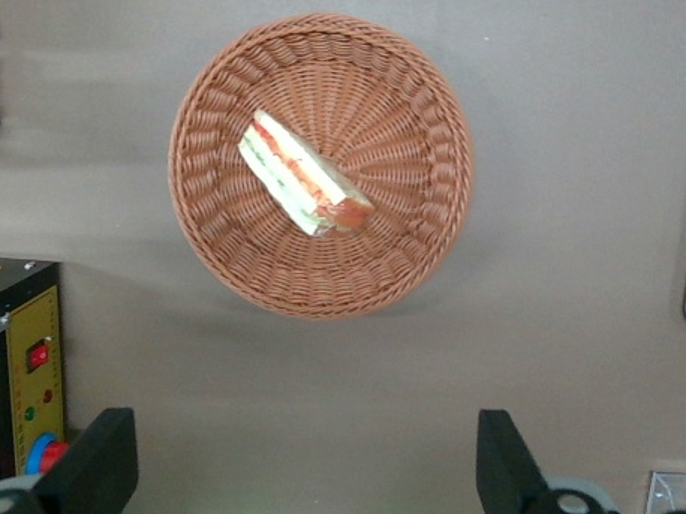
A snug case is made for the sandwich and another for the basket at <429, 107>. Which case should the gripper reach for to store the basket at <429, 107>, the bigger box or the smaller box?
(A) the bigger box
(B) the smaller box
A
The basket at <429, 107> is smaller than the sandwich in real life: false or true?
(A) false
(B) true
A
